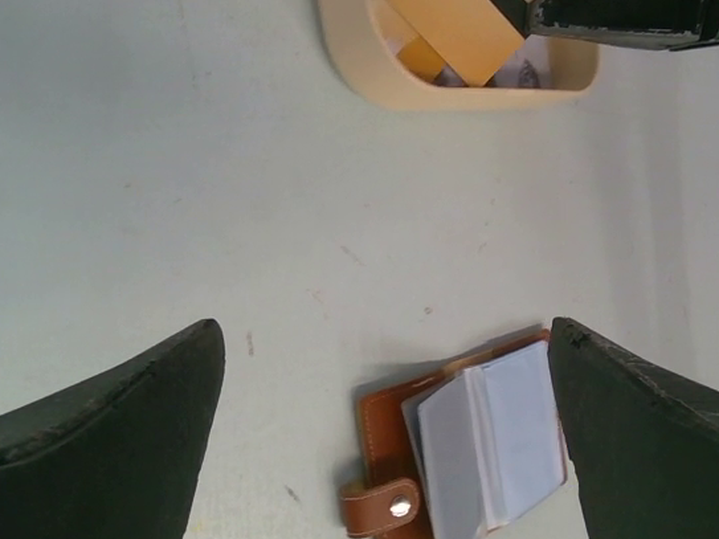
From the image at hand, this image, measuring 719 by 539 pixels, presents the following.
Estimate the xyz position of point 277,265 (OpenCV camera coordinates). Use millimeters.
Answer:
(-36, -2, 258)

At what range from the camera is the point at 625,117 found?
0.45m

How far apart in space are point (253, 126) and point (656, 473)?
214 millimetres

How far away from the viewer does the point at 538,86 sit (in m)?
0.35

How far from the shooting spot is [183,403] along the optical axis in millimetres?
122

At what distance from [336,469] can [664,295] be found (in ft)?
1.14

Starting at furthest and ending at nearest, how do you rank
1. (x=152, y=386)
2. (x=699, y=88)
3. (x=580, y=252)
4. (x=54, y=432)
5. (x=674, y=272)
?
(x=699, y=88) → (x=674, y=272) → (x=580, y=252) → (x=152, y=386) → (x=54, y=432)

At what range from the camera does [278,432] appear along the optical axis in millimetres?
253

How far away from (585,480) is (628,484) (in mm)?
23

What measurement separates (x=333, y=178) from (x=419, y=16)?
0.09 m

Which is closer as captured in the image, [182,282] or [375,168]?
[182,282]

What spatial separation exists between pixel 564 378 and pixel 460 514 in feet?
0.61

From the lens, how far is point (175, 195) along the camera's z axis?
233 millimetres

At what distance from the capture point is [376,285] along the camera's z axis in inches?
11.42

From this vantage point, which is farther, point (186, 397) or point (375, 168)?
point (375, 168)

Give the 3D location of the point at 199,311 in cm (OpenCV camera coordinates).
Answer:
(-6.5, 1.7, 23.6)

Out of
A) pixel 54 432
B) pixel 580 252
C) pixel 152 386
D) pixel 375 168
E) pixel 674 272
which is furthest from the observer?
pixel 674 272

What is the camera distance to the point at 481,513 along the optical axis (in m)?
0.31

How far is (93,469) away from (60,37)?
0.18 meters

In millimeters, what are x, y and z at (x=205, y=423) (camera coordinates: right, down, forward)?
(-36, 36, 137)

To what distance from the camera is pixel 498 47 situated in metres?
0.28

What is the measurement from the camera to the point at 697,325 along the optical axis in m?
0.51

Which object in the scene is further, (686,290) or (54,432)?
(686,290)
